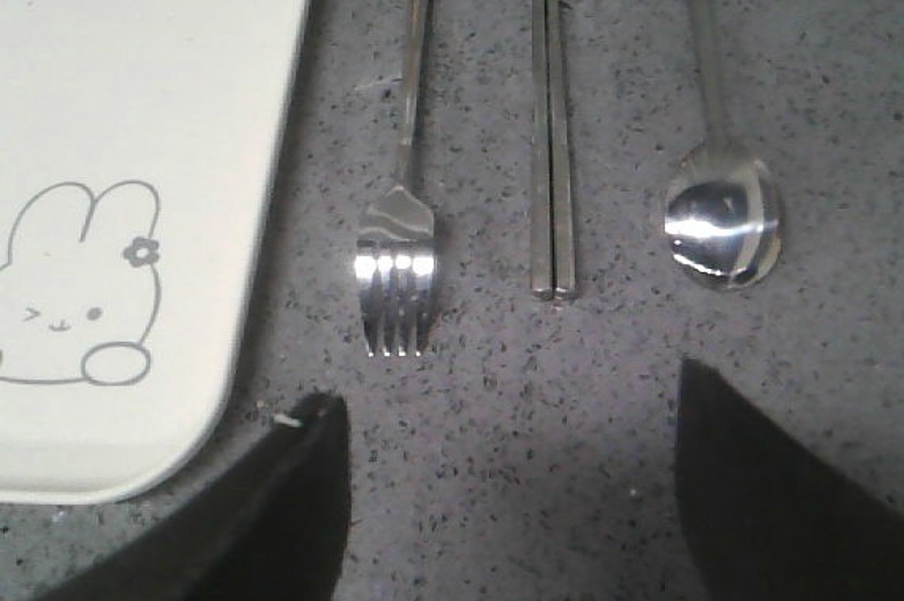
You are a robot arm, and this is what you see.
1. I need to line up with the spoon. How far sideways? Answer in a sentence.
Lining my fingers up with the spoon takes a sideways move of 6.8 cm to the right.
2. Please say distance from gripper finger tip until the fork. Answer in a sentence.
The fork sits 13.1 cm from the gripper's fingertips.
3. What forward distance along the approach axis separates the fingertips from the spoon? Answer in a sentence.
The axial distance from the jaws to the spoon is 14.3 cm.
